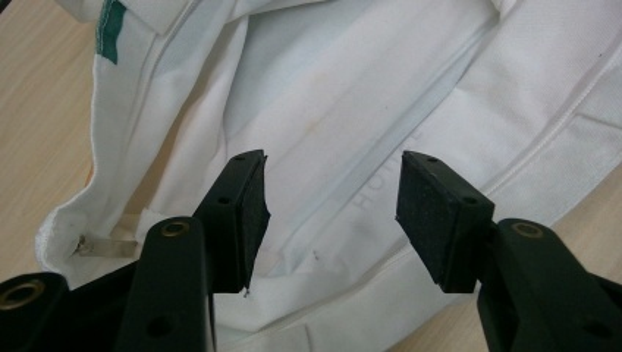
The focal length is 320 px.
camera-to-spot at pixel <272, 131> distance: 20.6 centimeters
the spot at pixel <283, 138> camera range: 20.3 centimeters
farther target (the spot at pixel <336, 156>, the spot at pixel <77, 191>): The spot at pixel <77, 191>
greater camera distance (the spot at pixel <396, 115>, the spot at pixel <509, 253>): The spot at pixel <396, 115>
camera-to-spot at pixel <153, 170> distance: 17.5 centimeters
